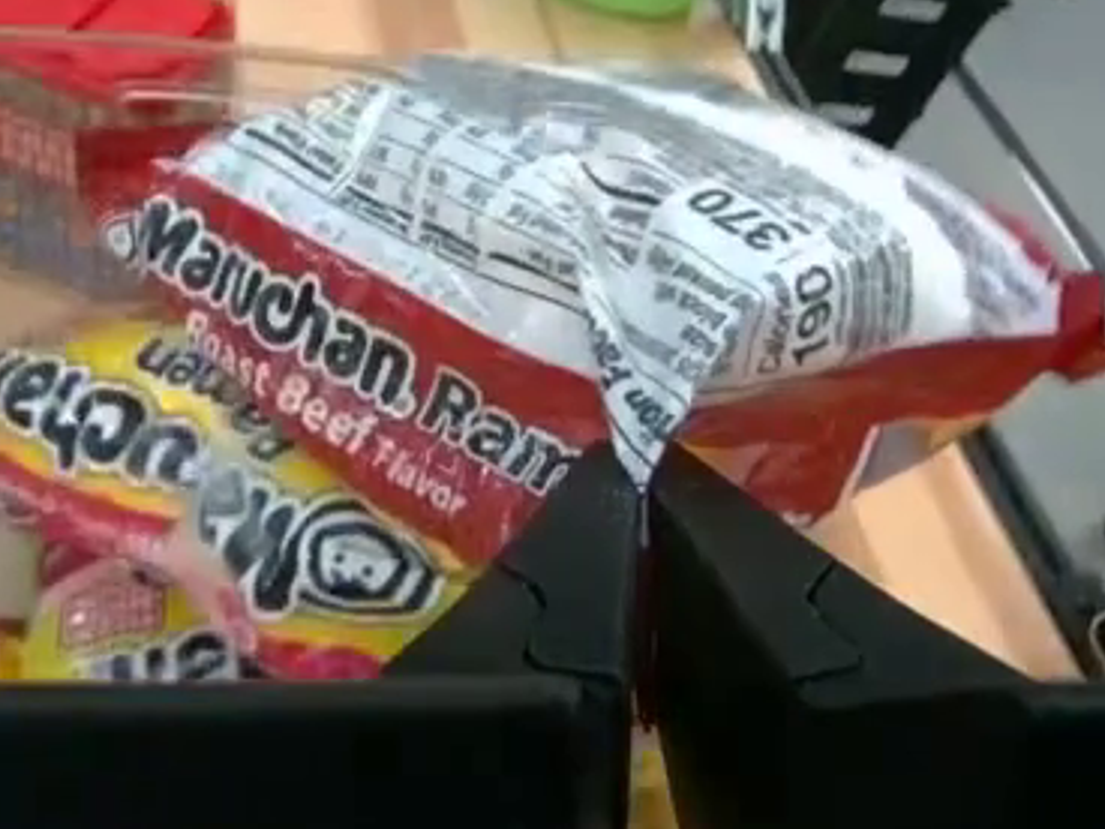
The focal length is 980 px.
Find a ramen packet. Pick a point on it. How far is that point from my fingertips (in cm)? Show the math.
Where the fingertips would meet: pixel (642, 485), depth ≈ 11.0 cm
Ramen packet: pixel (508, 262), depth ≈ 12.1 cm
Ahead = object depth − fingertip depth = 12.1 − 11.0 = 1.1 cm
Right of the fingertips ≈ -1.6 cm
Down from the fingertips ≈ -2.6 cm
Distance = √(ahead² + right² + down²) = √(1.1² + (-1.6)² + (-2.6)²) = 3.2 cm
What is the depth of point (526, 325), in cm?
11.8
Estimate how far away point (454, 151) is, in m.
0.132
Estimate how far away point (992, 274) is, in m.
0.130
